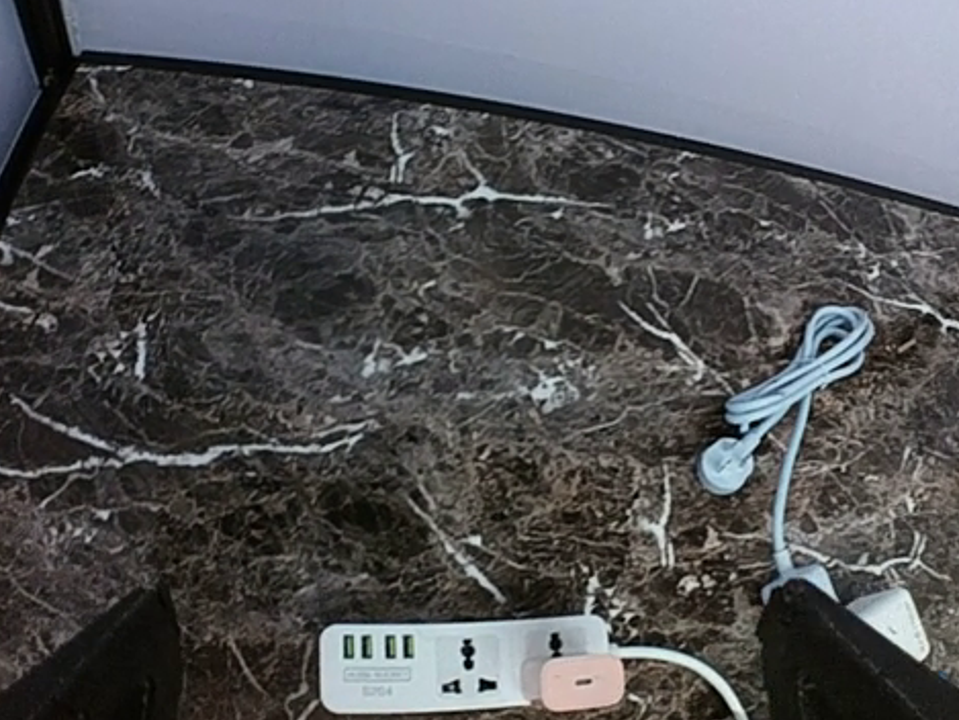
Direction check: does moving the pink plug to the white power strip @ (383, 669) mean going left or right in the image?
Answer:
Left
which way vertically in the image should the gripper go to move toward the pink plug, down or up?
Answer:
Down
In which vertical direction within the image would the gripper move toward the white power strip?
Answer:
Down
